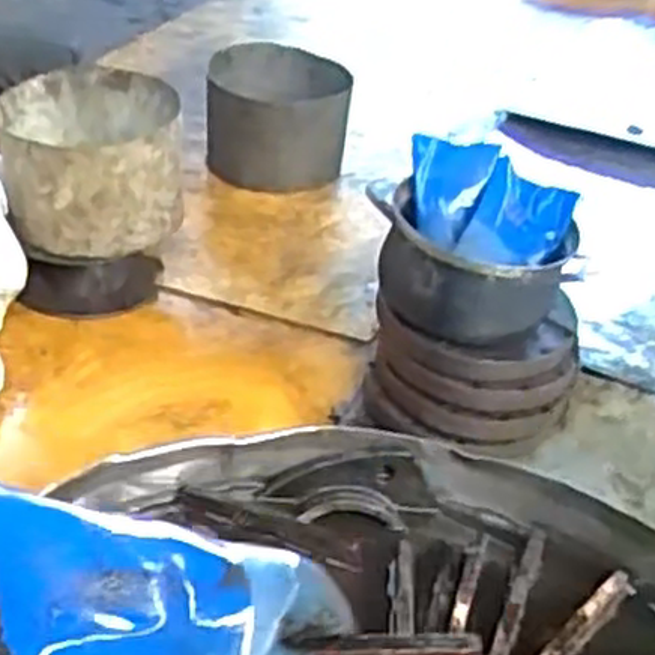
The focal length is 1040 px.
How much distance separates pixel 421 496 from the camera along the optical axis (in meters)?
0.791

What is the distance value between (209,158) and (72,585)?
185.2 cm

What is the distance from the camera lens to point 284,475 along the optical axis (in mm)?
785

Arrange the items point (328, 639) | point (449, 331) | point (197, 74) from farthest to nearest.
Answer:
point (197, 74)
point (449, 331)
point (328, 639)

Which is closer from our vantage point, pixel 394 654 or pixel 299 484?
pixel 394 654

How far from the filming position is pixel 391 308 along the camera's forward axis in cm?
134.9

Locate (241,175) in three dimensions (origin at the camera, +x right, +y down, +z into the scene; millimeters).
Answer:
(-180, -305, 2172)

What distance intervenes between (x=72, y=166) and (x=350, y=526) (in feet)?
3.085

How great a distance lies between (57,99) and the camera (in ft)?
5.677

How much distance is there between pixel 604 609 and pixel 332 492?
207 mm

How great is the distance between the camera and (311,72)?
212.5 centimetres

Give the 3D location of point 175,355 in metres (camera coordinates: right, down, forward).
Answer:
(-0.230, 0.042, 1.560)

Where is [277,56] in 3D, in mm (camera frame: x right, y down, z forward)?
(-110, -544, 2220)

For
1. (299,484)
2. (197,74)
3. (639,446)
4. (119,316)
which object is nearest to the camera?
(299,484)

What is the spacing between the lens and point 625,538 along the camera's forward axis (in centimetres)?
74.6

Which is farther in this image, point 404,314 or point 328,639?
point 404,314

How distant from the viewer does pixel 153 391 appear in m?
1.535

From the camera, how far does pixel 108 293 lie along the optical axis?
5.823 ft

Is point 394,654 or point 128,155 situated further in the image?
point 128,155

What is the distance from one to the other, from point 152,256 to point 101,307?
0.478 ft

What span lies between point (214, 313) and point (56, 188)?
0.339 meters

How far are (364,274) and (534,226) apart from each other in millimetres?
476

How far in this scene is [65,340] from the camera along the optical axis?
5.364ft
